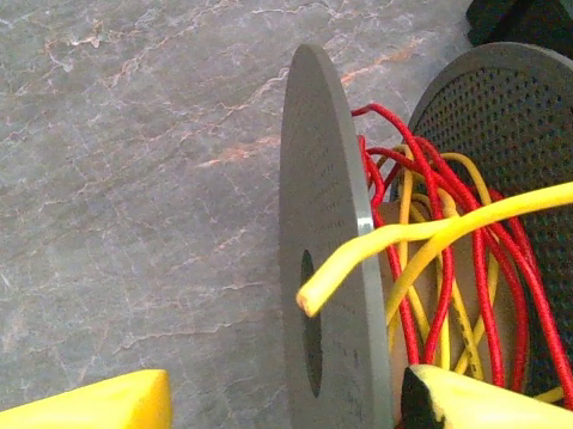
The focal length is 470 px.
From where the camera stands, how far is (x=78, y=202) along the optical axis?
0.28m

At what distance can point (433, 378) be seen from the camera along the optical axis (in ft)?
0.27

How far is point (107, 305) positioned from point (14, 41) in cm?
18.9

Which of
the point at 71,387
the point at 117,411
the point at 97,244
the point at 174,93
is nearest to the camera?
the point at 117,411

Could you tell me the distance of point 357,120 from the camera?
0.31m

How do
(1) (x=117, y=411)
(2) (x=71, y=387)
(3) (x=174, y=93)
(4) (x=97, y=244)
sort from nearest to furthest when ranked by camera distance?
(1) (x=117, y=411)
(2) (x=71, y=387)
(4) (x=97, y=244)
(3) (x=174, y=93)

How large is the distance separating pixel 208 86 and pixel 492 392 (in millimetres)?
274

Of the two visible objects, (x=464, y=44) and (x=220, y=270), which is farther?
(x=464, y=44)

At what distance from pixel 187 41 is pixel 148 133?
0.236 feet

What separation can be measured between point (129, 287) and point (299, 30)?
206mm

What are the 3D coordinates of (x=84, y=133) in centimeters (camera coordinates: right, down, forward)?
(-12.8, -5.2, 29.6)

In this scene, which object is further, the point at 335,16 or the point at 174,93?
the point at 335,16

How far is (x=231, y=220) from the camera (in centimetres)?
28.9

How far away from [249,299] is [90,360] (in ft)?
0.31

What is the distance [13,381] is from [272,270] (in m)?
0.16

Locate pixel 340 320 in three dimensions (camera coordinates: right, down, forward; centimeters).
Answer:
(1.1, 2.2, 9.8)

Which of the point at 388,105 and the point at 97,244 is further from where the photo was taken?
the point at 388,105

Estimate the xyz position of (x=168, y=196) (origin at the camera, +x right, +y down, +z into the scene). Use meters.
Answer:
(-0.073, -0.011, 0.290)

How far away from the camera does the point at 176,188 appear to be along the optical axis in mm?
291

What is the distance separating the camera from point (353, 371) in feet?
0.29

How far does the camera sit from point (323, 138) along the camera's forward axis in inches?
4.36

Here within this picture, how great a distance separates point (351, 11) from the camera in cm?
33.6

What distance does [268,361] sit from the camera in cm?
26.9
